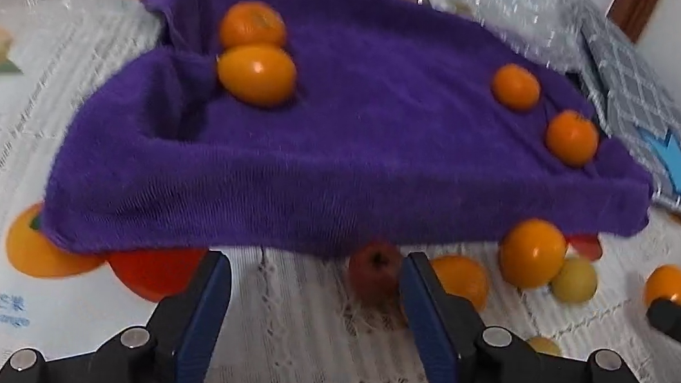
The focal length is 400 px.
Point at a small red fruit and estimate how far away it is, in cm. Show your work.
Position in the image: (373, 271)
Endpoints: (369, 305), (378, 241)
Size in the image = √((378 − 369)² + (305 − 241)²) = 65 px
Real size ≈ 2.5 cm
Distance from the camera = focal length × real size ÷ size in the image = 400 × 2.5 ÷ 65 = 15.4 cm
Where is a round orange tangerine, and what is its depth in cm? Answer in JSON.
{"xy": [516, 88], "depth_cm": 28.1}
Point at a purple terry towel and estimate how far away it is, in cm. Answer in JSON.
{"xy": [394, 140], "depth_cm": 22.1}
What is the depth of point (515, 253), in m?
0.17
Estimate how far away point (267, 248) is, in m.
0.16
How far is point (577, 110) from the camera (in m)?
0.28
